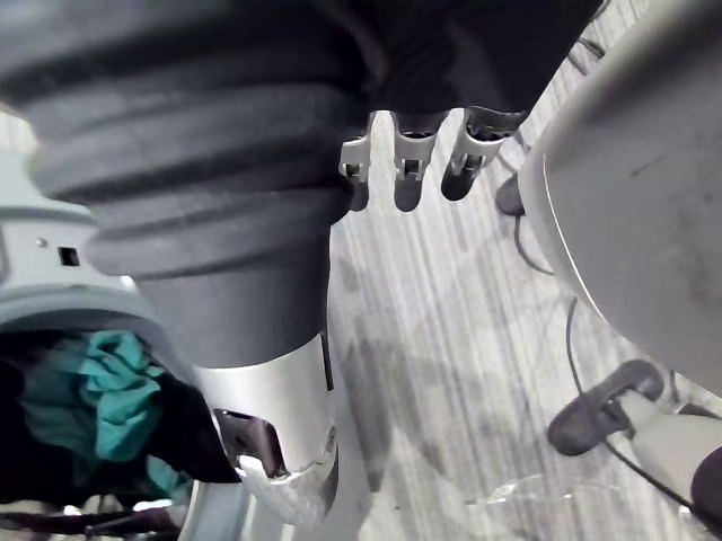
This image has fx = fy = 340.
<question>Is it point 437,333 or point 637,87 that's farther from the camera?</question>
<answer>point 437,333</answer>
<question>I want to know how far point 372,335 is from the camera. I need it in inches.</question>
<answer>26.7</answer>
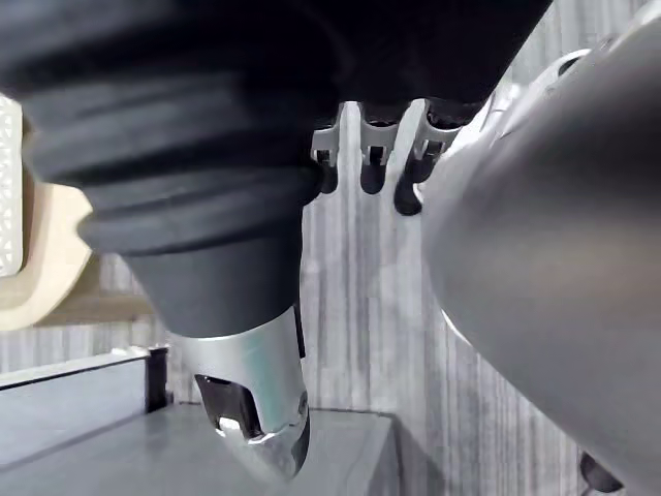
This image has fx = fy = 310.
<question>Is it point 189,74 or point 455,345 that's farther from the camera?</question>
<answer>point 455,345</answer>
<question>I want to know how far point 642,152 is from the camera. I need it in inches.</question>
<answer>3.1</answer>
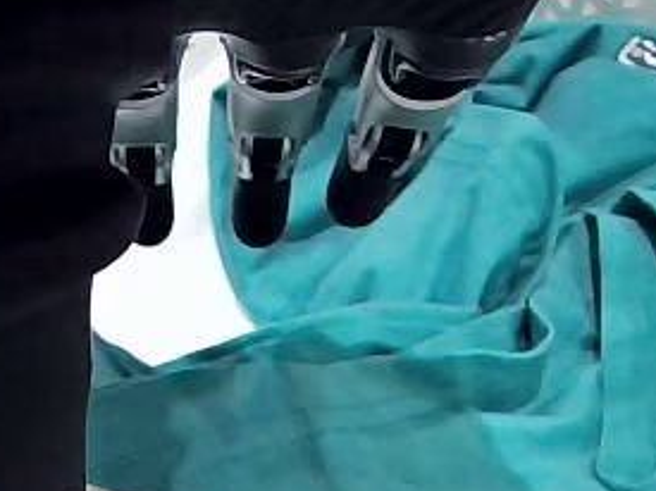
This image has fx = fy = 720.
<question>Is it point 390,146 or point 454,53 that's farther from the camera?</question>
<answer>point 390,146</answer>
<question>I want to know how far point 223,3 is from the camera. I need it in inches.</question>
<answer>3.0</answer>
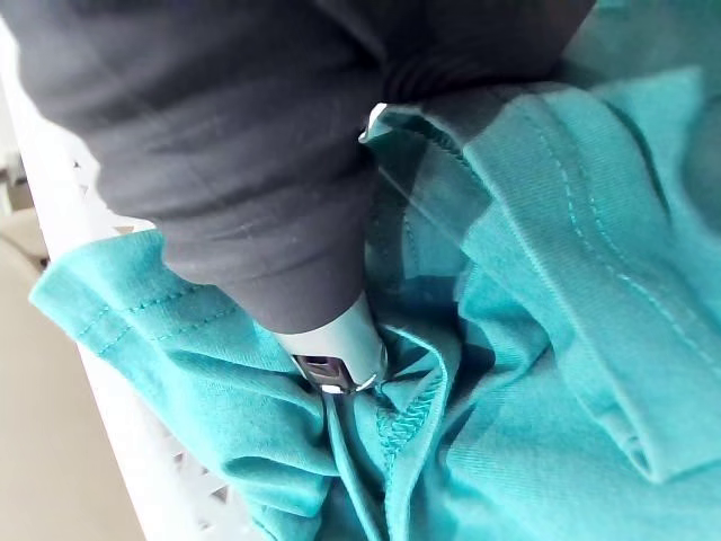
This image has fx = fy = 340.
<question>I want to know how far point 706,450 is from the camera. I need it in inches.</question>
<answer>2.7</answer>
